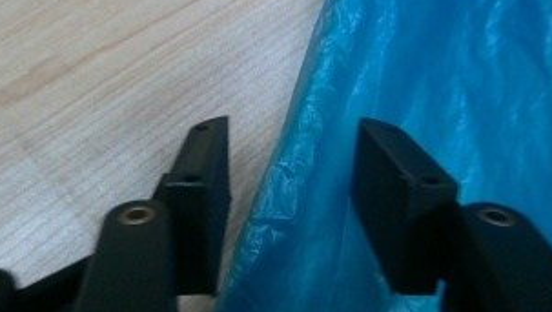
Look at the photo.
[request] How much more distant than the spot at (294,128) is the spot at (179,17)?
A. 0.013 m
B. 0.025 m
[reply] B. 0.025 m
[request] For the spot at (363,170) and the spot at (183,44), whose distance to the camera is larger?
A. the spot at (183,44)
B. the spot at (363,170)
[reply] A. the spot at (183,44)
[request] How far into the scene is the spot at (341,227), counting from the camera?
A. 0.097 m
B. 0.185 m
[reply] A. 0.097 m
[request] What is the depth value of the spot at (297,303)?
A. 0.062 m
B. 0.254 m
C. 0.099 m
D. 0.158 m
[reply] C. 0.099 m
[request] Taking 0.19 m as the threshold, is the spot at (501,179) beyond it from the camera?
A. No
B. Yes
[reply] A. No
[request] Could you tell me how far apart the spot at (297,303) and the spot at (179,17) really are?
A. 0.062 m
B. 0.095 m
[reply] B. 0.095 m
